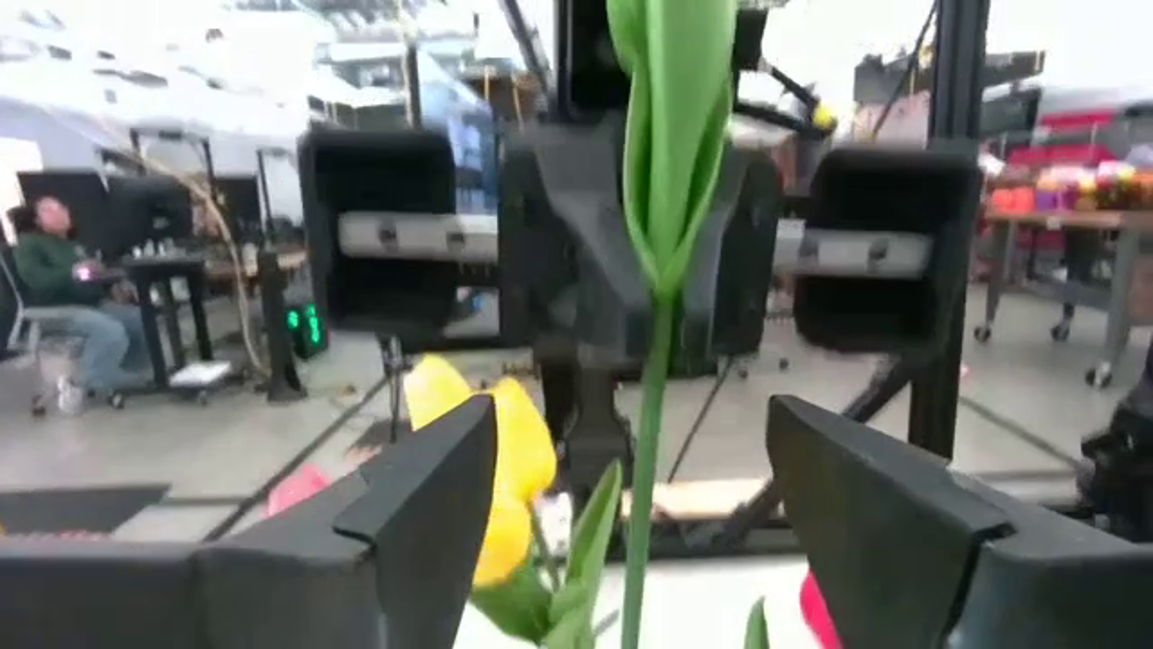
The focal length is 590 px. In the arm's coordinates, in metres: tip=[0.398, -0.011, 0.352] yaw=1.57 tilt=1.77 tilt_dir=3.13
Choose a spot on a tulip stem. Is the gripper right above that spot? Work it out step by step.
Tulip stem: at (654, 375)
Where the gripper would land: (636, 432)
Gap right in the image: about 0.005 m
Gap up in the image: about 0.007 m
Image right, in the arm's axes = (cos(yaw), sin(yaw)) = (cos(1.57), sin(1.57)) = (0.001, 1.000)
Image up, in the arm's axes = (-sin(yaw), cos(yaw)) = (-1.000, 0.001)
Move = gap right * image right + gap up * image up = 0.005 * (0.001, 1.000) + 0.007 * (-1.000, 0.001) = (-0.007, 0.005) m
New position = tip + move = (0.398, -0.011) + (-0.007, 0.005) = (0.391, -0.006) m
Length of the move = sqrt((-0.007)^2 + 0.005^2) = 0.009 m
Lined up (within 0.02 m)? 0.009 < 0.02, so yes
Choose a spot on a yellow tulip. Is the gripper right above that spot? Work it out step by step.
Yellow tulip: at (507, 543)
Where the gripper would land: (636, 432)
Gap right in the image: about -0.041 m
Gap up in the image: about 0.085 m, ignoring height (the point only appears below the landing spot because of the viewpoint)
Image right, in the arm's axes = (cos(yaw), sin(yaw)) = (cos(1.57), sin(1.57)) = (0.001, 1.000)
Image up, in the arm's axes = (-sin(yaw), cos(yaw)) = (-1.000, 0.001)
Move = gap right * image right + gap up * image up = -0.041 * (0.001, 1.000) + 0.085 * (-1.000, 0.001) = (-0.085, -0.041) m
New position = tip + move = (0.398, -0.011) + (-0.085, -0.041) = (0.313, -0.052) m
Length of the move = sqrt((-0.085)^2 + (-0.041)^2) = 0.094 m
Lined up (within 0.02 m)? 0.094 >= 0.02, so no
